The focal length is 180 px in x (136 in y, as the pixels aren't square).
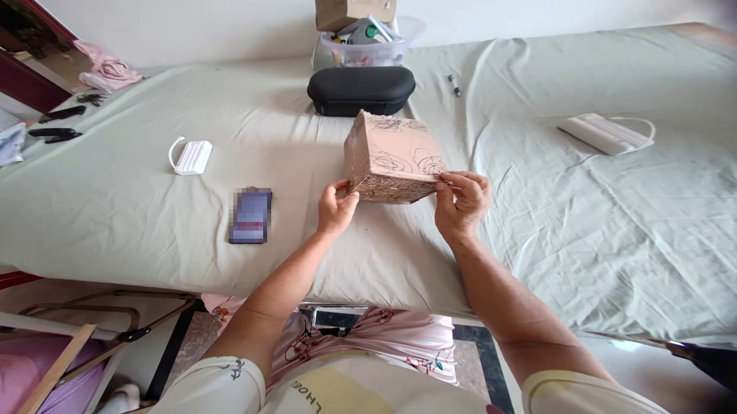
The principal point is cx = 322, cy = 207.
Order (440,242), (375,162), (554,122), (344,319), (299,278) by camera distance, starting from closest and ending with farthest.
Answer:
(375,162) → (299,278) → (440,242) → (554,122) → (344,319)

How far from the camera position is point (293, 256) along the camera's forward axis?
1.009ft

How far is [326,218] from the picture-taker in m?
0.315

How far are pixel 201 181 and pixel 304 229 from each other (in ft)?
1.119

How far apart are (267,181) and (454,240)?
1.376ft

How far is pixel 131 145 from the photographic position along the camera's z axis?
23.56 inches

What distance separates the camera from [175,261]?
385mm

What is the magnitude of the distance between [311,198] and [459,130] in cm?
46.0

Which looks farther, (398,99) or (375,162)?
(398,99)

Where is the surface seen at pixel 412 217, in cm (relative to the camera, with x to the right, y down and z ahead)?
(18.7, 2.7, 37.7)

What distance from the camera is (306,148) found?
51.0cm

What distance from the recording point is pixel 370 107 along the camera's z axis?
1.594 ft

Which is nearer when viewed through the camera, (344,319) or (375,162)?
(375,162)

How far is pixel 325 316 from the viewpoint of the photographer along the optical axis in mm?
739

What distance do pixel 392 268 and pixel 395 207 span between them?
16.2 centimetres

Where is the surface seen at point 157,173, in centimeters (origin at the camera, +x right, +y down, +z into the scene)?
(-47.7, -13.3, 52.4)

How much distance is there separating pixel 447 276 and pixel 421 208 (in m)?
0.172

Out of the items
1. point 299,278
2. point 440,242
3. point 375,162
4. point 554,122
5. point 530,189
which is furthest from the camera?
point 554,122

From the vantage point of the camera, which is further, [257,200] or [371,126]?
[257,200]

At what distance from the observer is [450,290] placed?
0.304 meters

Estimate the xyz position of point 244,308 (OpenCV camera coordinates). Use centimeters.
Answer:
(-12.0, 20.4, 27.7)

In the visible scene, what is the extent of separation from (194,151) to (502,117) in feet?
2.794

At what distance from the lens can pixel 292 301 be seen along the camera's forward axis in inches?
11.58
